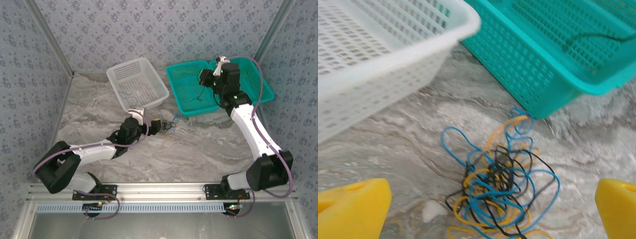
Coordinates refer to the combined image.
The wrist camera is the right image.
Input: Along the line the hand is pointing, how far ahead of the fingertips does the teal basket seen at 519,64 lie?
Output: 19.8 centimeters.
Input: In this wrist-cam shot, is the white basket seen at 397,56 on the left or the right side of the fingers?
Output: Left.
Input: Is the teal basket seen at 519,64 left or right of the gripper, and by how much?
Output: Right: 3.4 centimeters.
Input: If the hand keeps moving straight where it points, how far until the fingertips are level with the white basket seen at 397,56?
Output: 8.1 centimeters.
